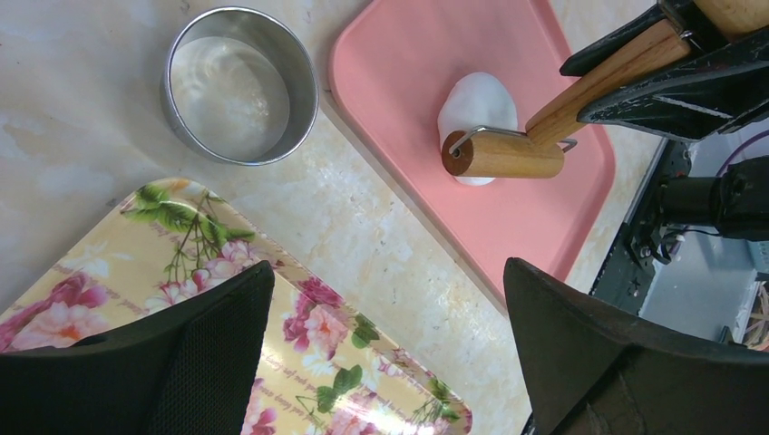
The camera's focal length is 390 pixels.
Does the left half of the photo contain less or more of the handle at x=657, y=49 than the right half?
less

If the picture were rotated 90 degrees to the left, would the wooden roller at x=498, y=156 sit above or below the handle?
below

